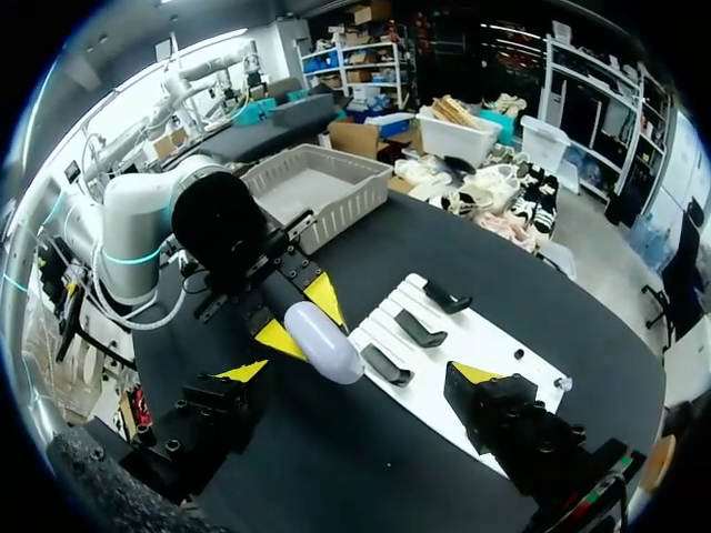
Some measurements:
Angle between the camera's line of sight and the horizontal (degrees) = 49
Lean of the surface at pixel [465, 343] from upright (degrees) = 90
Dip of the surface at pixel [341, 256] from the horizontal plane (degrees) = 0
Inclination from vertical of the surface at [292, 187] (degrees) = 89
